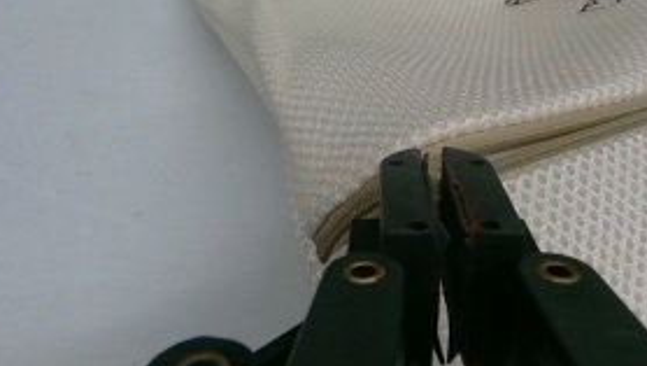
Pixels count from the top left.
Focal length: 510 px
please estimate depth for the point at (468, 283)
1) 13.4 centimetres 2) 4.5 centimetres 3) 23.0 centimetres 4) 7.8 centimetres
4
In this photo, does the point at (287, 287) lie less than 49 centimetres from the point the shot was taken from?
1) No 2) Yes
2
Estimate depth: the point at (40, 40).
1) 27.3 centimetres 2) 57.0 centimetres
1
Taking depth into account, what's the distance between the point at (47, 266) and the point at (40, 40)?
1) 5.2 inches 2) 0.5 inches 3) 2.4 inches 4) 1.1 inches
1
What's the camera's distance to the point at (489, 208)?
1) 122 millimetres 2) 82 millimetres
2
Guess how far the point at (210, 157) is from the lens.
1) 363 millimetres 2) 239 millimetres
2
